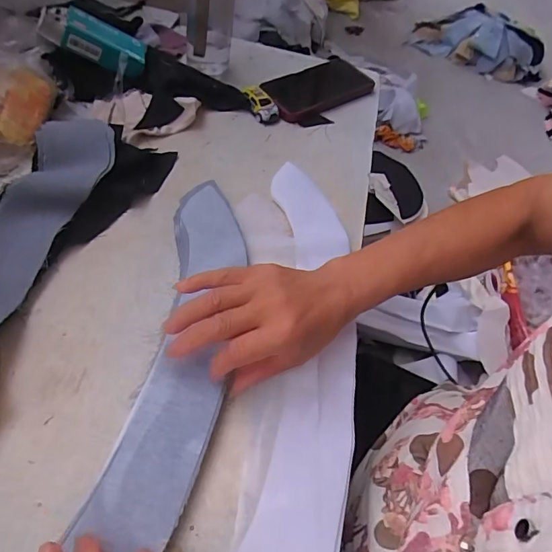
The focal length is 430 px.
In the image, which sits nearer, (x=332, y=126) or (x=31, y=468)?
(x=31, y=468)

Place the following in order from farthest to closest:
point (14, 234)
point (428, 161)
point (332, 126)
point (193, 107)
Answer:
point (428, 161), point (332, 126), point (193, 107), point (14, 234)

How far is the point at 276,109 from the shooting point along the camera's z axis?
1.806 ft

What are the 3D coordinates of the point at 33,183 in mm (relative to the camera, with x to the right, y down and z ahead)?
(-234, -89, 390)

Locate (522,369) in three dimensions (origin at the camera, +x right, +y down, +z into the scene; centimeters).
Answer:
(13.8, 5.2, 25.8)

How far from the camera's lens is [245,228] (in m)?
0.446

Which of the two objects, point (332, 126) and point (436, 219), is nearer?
point (436, 219)

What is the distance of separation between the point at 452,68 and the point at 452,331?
1112 mm

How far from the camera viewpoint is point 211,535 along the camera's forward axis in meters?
0.301

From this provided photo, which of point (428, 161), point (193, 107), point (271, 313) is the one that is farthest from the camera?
point (428, 161)

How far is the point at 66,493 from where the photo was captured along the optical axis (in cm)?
29.3

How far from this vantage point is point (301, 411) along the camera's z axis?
0.345 metres

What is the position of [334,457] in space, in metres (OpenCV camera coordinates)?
(0.043, 0.137, 0.335)

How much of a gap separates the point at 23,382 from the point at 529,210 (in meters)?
0.431

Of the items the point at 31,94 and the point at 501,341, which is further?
the point at 501,341

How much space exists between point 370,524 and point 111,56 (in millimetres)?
588

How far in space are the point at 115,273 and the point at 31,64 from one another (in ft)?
0.884

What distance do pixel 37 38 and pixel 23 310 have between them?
337mm

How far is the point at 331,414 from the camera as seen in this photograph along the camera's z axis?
0.350 m

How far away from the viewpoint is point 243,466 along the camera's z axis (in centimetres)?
32.4

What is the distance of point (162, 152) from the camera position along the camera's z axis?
49.3 cm

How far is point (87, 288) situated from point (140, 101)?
26.1cm

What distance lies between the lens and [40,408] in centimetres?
32.1
